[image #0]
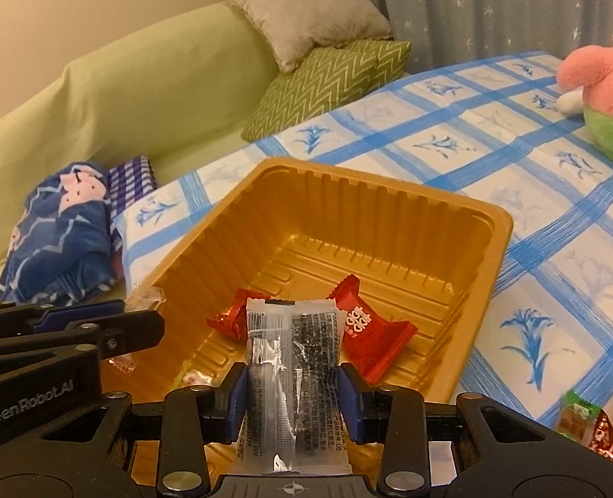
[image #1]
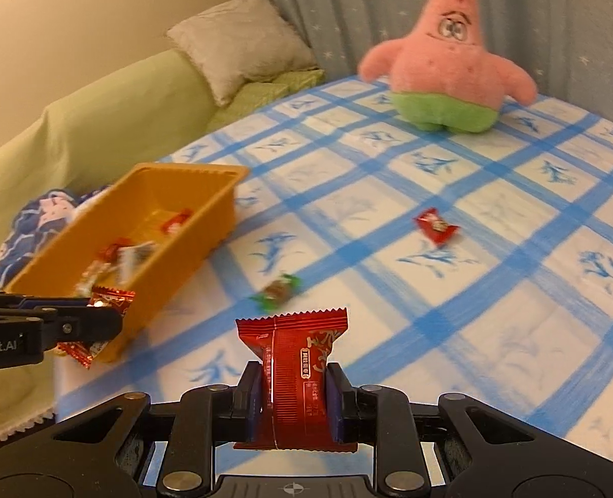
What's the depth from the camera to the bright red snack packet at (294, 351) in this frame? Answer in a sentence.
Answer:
Its depth is about 13.7 cm.
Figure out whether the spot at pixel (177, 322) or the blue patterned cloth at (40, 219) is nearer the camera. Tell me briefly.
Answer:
The spot at pixel (177, 322), I think.
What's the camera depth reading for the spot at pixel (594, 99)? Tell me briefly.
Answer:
Roughly 48.4 cm.
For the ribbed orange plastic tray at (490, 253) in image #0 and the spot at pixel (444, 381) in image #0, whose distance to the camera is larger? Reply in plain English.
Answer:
The ribbed orange plastic tray at (490, 253) in image #0, I'd say.
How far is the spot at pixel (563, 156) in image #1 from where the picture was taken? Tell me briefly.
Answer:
About 41.3 cm from the camera.
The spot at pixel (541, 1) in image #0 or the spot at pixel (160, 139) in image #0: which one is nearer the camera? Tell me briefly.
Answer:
Closer: the spot at pixel (541, 1) in image #0
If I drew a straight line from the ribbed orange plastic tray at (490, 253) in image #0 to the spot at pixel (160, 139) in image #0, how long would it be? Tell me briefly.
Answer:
About 115.4 cm.
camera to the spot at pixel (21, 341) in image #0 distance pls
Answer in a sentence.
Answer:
I'd estimate 10.0 cm.
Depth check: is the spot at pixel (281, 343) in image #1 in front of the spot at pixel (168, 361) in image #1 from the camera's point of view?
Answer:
Yes
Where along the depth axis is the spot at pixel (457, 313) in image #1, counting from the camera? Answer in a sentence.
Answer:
I'd estimate 28.1 cm.
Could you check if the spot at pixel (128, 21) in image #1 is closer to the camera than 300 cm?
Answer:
Yes
